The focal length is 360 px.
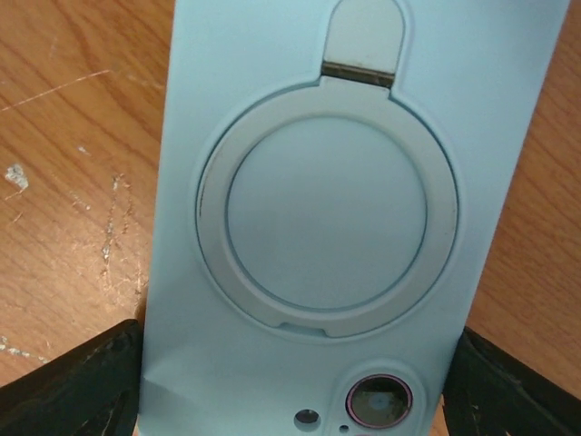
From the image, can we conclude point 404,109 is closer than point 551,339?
Yes

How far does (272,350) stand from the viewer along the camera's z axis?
82 millimetres

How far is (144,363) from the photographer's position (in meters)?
0.086

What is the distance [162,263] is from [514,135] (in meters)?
0.079

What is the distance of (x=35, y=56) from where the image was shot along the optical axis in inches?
3.16

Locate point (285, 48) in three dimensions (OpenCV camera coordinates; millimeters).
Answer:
(-1, -32, 67)

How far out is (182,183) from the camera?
7.3cm

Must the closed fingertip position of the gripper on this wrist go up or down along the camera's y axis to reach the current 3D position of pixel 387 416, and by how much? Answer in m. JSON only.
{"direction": "down", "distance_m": 0.017}

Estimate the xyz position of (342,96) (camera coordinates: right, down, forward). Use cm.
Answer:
(1.0, -2.3, 6.9)

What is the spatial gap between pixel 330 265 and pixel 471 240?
0.031m

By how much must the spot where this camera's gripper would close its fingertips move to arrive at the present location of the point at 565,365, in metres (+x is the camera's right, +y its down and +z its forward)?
(0.074, 0.008, 0.001)

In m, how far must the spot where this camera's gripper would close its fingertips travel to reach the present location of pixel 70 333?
0.062

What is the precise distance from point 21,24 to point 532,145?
0.121 m

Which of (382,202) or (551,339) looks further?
(551,339)

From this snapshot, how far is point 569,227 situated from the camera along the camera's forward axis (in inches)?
3.45

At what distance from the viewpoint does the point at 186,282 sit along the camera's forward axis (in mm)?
79

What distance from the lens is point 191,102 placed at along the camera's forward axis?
0.228ft

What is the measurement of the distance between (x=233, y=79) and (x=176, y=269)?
0.137ft

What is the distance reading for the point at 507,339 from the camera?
9.5cm

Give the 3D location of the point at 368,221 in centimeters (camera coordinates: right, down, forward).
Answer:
(1.6, 0.1, 7.5)

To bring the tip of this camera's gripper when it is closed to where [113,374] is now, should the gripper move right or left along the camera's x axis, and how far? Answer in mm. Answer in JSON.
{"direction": "left", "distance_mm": 41}

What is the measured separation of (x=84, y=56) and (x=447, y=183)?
85 mm

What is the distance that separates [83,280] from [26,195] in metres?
0.025

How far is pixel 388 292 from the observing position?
0.079m
